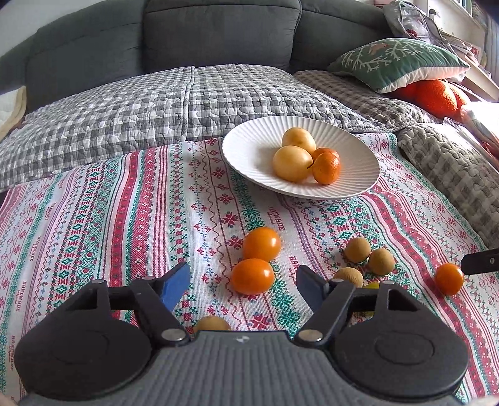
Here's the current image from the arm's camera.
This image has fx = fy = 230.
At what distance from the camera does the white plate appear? I'd say 12.4 inches.
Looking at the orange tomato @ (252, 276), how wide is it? 1.4 inches wide.
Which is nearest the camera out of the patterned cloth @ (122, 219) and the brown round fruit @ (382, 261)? The closer one is the brown round fruit.
